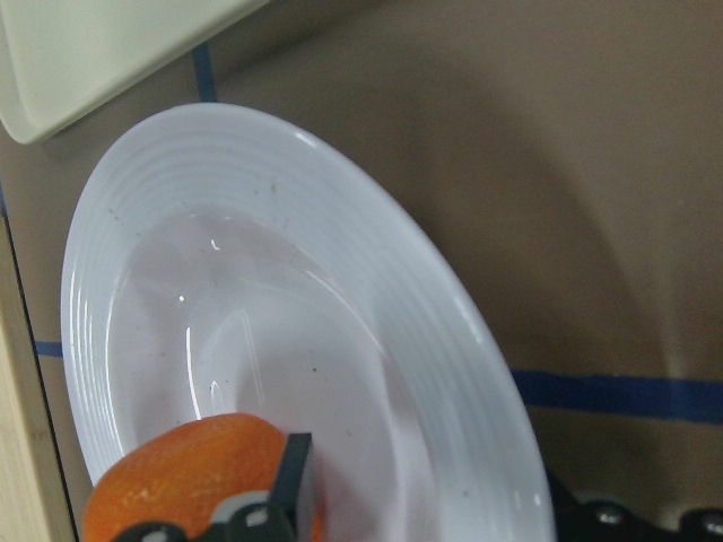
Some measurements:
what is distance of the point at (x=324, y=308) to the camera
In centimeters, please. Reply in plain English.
The camera sees the point at (x=324, y=308) at a depth of 16 centimeters.

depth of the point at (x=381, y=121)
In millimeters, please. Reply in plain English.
The z-distance from the camera to the point at (x=381, y=121) is 153 millimeters.

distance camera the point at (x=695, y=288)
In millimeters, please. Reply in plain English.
Looking through the camera, the point at (x=695, y=288) is about 112 millimeters away.

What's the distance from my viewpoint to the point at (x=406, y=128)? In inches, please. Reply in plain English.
The distance from the camera to the point at (x=406, y=128) is 6 inches.

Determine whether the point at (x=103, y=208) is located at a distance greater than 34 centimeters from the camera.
no

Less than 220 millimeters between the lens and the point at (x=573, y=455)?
yes

